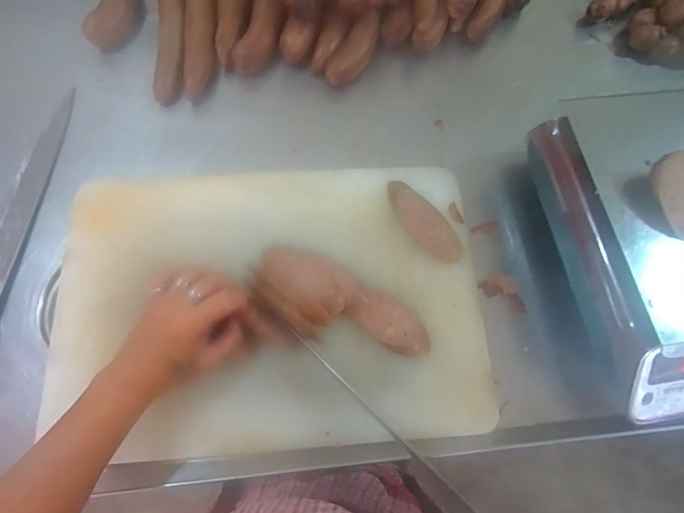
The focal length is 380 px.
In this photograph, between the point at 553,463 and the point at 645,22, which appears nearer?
the point at 645,22

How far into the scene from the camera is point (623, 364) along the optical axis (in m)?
0.35

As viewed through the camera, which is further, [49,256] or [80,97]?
[80,97]

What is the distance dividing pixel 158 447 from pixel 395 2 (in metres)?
0.61

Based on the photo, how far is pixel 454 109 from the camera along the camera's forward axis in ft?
1.74

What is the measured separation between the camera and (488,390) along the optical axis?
38.8 cm

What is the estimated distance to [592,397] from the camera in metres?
0.41

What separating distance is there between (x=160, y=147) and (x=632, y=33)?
69.4cm

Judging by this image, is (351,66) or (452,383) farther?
(351,66)

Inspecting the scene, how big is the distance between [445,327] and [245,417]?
221 millimetres

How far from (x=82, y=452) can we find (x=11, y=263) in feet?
0.83

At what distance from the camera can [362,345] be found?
0.39 m

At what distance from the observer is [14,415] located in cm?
39.7

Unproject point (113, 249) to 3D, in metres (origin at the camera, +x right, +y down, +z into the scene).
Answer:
(-0.244, -0.007, 0.404)

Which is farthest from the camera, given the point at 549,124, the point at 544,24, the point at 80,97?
the point at 544,24

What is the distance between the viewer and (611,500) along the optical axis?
1029mm

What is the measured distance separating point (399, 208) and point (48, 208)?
0.41 m

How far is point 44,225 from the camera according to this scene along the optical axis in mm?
439

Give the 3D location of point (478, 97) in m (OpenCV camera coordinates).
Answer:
(0.196, -0.227, 0.541)

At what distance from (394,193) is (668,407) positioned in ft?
1.11

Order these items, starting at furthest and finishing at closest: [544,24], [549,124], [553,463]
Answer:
[553,463]
[544,24]
[549,124]

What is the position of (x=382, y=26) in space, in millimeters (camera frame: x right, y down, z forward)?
(56, -320, 526)

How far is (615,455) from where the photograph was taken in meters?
1.10
